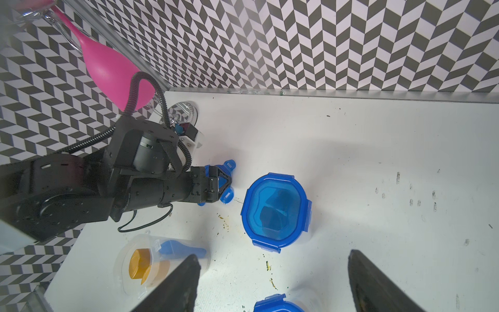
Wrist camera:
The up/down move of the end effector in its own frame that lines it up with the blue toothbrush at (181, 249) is 182 mm down.
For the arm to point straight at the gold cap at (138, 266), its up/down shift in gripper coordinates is 177 mm down.
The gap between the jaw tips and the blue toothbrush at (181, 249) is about 279 mm.
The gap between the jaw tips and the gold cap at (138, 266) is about 295 mm.
